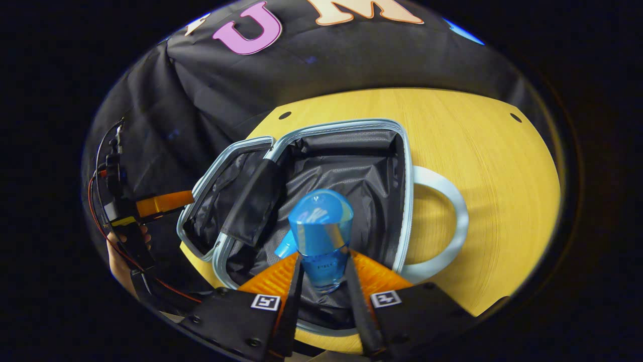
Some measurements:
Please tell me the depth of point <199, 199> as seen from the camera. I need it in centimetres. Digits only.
33.9
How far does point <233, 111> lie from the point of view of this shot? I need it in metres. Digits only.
0.670
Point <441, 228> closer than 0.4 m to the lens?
Yes
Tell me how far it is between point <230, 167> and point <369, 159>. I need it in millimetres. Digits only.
357
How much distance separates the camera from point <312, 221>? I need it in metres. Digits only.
0.094
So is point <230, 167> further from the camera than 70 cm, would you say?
No
